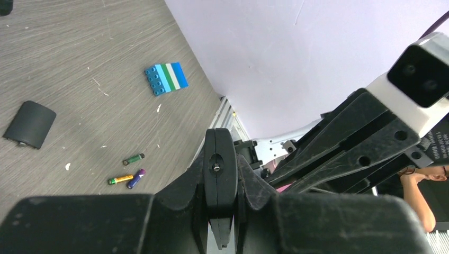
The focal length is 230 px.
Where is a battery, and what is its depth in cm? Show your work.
Location: (131, 183)
Edge pixels: (128, 187), (143, 169)
Size in pixels = sqrt((143 - 128)^2 + (187 - 169)^2) = 23 px
Real size ≈ 4.1 cm
Distance = focal length * real size / size in pixels = 230 * 4.1 / 23 = 41.0 cm
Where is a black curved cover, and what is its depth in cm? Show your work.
Location: (27, 130)
Edge pixels: (21, 141), (40, 104)
Size in pixels = sqrt((40 - 21)^2 + (141 - 104)^2) = 42 px
Real size ≈ 5.3 cm
Distance = focal length * real size / size in pixels = 230 * 5.3 / 42 = 29.0 cm
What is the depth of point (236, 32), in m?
0.69
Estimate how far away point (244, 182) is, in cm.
9.0
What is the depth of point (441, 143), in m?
0.21
